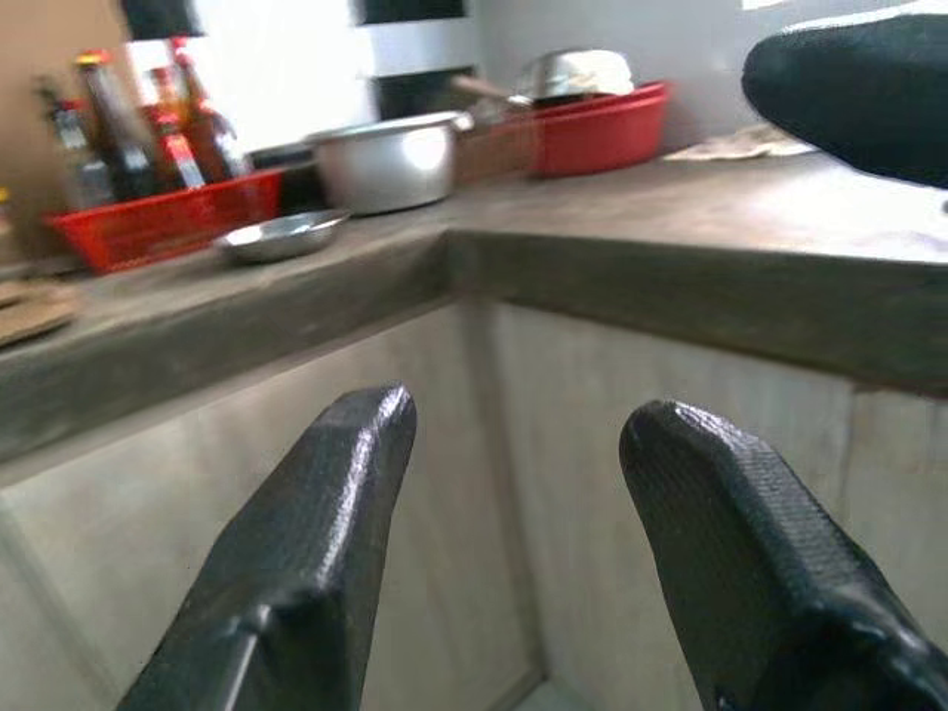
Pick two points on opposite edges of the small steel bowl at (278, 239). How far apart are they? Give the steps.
Actual size ≈ 13.9 cm
Edges: (222, 252), (338, 226)
Size in pixels = √((338 - 222)² + (252 - 226)²) = 119 px
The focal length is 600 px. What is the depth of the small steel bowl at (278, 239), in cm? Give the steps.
Depth = focal length · actual size / size in pixels = 600 · 13.9 / 119 = 70.1 cm
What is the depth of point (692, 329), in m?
0.490
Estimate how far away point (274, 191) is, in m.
0.917
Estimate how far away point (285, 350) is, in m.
0.615
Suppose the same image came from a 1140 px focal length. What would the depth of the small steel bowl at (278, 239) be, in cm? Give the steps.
Depth = focal length · actual size / size in pixels = 1140 · 13.9 / 119 = 133.2 cm
